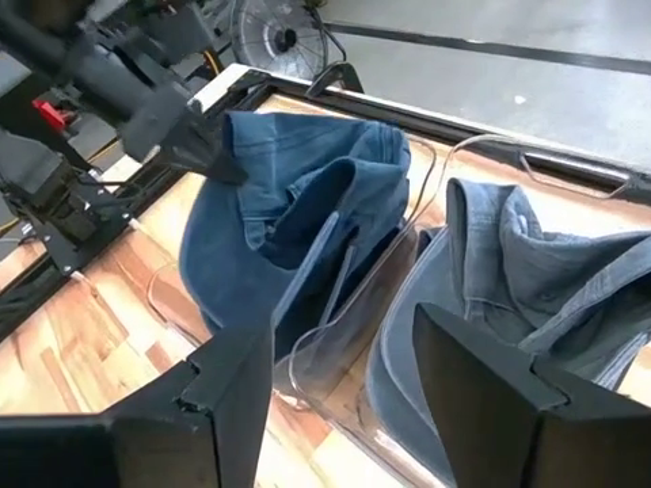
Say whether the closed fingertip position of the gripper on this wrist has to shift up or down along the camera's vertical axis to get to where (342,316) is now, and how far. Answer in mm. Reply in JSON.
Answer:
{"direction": "down", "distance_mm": 38}

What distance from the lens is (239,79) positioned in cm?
76.9

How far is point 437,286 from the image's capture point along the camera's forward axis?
34.9 cm

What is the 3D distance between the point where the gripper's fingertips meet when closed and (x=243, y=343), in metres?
0.036

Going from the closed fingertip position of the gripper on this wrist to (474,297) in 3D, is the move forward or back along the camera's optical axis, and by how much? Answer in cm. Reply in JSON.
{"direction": "forward", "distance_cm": 22.6}

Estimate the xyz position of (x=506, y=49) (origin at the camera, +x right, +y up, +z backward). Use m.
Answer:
(0.830, 0.894, -2.049)

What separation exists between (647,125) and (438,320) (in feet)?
6.066

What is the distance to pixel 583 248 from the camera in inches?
10.37

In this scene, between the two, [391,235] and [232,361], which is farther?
[391,235]

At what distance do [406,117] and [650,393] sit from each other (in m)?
0.388

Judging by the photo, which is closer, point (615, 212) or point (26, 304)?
point (615, 212)

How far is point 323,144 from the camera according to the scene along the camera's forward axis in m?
0.411

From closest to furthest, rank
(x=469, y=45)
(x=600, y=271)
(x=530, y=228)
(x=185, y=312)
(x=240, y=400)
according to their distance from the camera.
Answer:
(x=240, y=400)
(x=600, y=271)
(x=530, y=228)
(x=185, y=312)
(x=469, y=45)

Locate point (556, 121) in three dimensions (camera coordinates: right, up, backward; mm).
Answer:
(863, 459, -1674)

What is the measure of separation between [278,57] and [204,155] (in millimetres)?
1911

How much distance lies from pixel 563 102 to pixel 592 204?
155.6 cm

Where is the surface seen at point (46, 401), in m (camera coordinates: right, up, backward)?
(-0.328, -0.186, -0.501)

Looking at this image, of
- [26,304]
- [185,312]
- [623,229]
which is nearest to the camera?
[623,229]

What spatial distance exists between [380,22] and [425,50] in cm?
51.4

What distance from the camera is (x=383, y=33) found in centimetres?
250.3

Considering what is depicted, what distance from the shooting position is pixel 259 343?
3.31 inches

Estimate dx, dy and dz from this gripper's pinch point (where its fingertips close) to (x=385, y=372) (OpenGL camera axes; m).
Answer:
(0.042, -0.083, -0.244)

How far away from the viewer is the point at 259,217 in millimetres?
406

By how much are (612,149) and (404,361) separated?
1528mm

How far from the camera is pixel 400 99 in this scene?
206.6 centimetres

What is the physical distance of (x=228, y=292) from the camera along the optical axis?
16.14 inches

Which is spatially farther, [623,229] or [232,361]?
[623,229]
